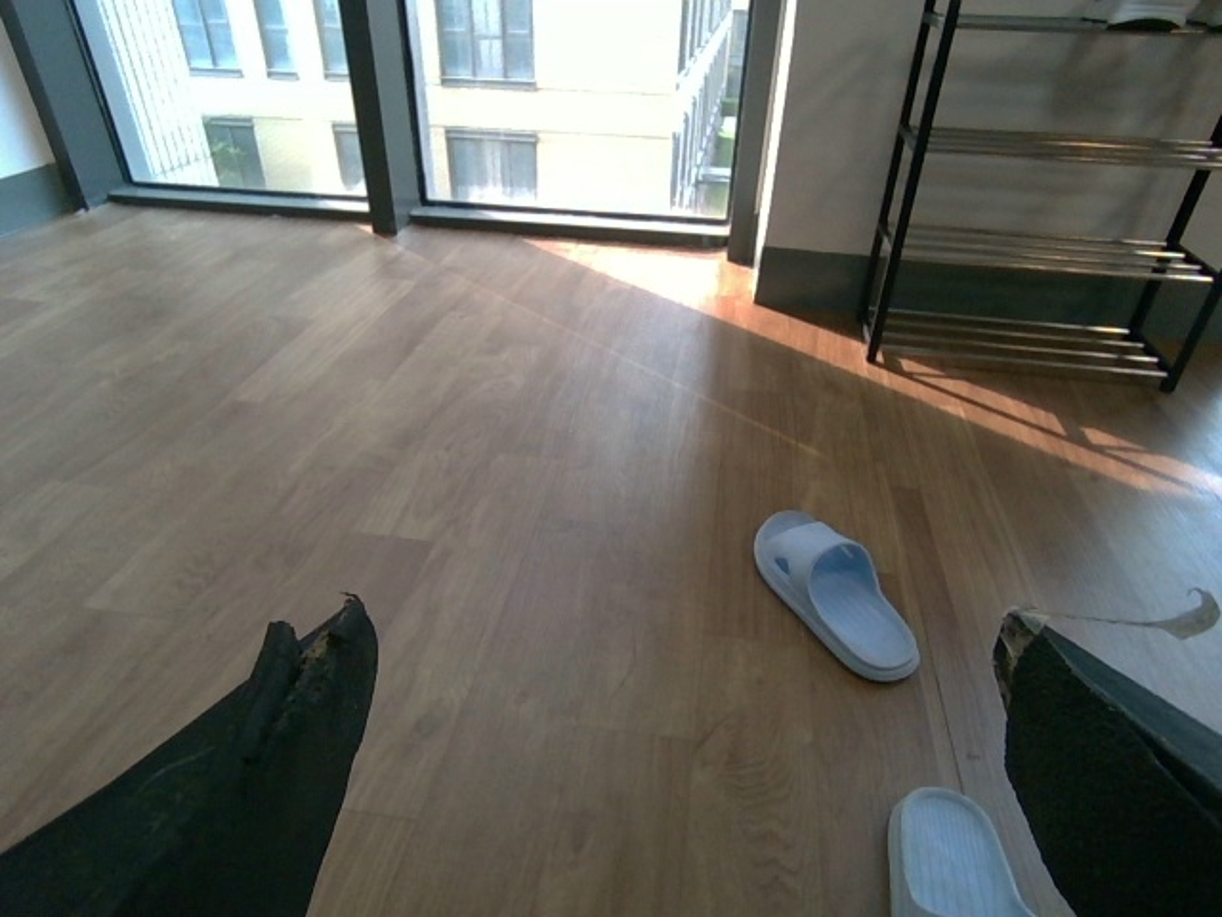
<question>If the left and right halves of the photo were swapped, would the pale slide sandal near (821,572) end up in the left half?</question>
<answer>yes</answer>
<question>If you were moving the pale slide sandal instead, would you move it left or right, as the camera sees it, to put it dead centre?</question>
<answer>left</answer>
